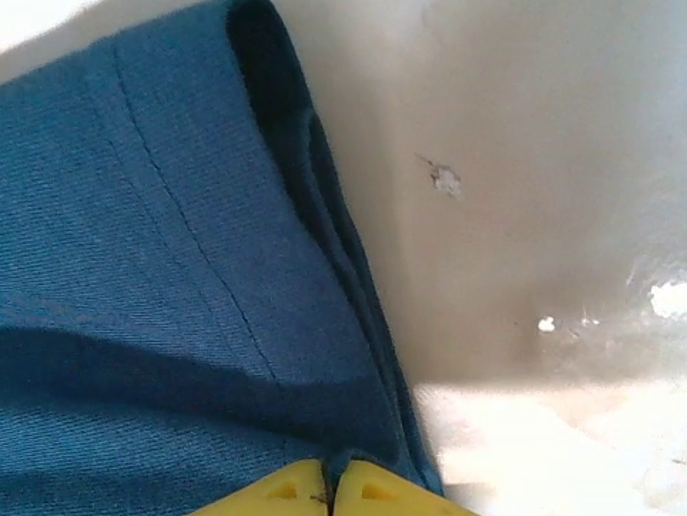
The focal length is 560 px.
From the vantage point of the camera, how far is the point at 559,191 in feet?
0.280

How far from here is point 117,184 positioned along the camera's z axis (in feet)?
0.303

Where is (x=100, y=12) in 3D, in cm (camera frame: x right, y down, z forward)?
(-4.0, -4.0, 9.2)

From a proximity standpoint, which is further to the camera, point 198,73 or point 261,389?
point 261,389

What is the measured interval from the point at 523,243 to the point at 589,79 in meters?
0.026

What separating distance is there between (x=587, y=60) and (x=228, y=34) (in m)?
0.050

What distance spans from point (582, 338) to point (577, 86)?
1.61 inches

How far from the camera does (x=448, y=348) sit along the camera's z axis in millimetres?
101

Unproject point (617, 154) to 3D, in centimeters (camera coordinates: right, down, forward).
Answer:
(3.9, -1.5, 8.1)

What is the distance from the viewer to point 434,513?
0.236 ft

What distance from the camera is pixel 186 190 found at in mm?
90

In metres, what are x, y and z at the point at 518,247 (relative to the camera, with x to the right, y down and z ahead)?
(0.028, -0.002, 0.090)

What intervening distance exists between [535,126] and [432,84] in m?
0.016

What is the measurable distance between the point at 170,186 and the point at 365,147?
0.032 meters

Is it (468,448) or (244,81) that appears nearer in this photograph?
(244,81)

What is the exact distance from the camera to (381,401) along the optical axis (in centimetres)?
10.1

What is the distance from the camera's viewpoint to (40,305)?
105mm

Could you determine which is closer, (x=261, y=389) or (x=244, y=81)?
(x=244, y=81)

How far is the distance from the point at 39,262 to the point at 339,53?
65mm

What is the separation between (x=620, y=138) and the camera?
3.16 inches

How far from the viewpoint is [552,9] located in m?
0.076
